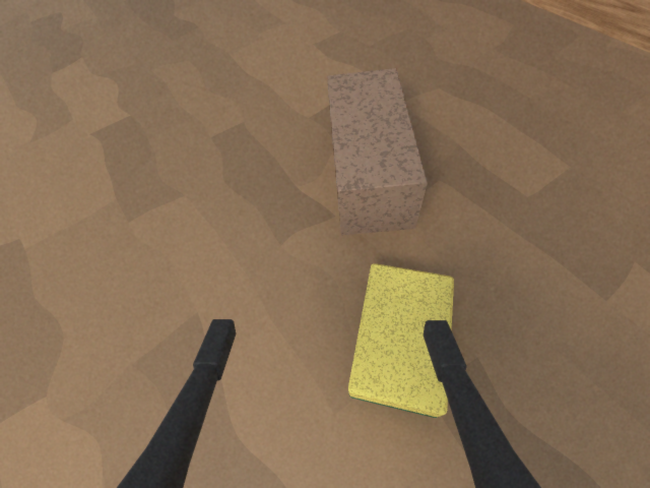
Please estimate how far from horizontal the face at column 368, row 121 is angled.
0°
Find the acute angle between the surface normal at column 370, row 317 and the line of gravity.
1°
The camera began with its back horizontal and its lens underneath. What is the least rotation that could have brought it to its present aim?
31°
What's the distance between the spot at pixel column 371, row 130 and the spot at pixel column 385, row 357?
7 in
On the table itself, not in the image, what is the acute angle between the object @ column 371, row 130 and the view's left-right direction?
87°
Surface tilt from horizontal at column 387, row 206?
90°
